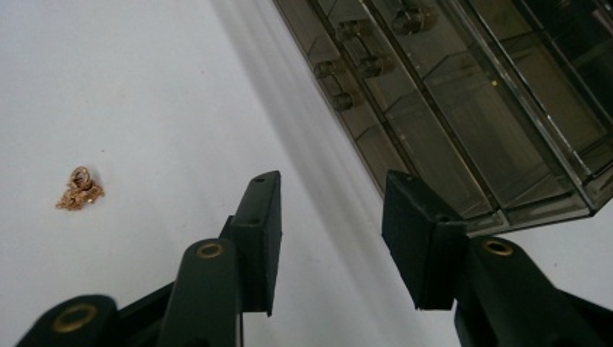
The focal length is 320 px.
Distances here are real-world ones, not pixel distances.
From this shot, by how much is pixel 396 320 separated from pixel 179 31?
22.4cm

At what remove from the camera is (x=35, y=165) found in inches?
5.94

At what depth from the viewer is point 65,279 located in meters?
0.14

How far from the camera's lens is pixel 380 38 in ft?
0.54

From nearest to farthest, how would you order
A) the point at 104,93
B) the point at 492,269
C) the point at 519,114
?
the point at 492,269 → the point at 519,114 → the point at 104,93

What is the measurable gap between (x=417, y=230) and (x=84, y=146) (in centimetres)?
16.7

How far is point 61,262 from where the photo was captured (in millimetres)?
141

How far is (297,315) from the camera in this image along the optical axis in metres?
0.17

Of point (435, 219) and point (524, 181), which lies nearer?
point (435, 219)

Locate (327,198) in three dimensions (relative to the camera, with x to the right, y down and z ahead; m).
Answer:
(0.013, 0.016, 0.195)

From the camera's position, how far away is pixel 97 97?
0.17 m

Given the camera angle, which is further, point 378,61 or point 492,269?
point 378,61

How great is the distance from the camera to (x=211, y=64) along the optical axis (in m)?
0.20

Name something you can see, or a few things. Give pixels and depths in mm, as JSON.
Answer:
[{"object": "gold trinket", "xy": [78, 190], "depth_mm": 151}]

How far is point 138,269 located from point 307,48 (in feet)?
0.56

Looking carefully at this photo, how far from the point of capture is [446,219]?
7.2cm

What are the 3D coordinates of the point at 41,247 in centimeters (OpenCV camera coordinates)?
(-11.9, 3.4, 14.1)

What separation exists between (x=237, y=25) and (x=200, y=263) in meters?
0.20
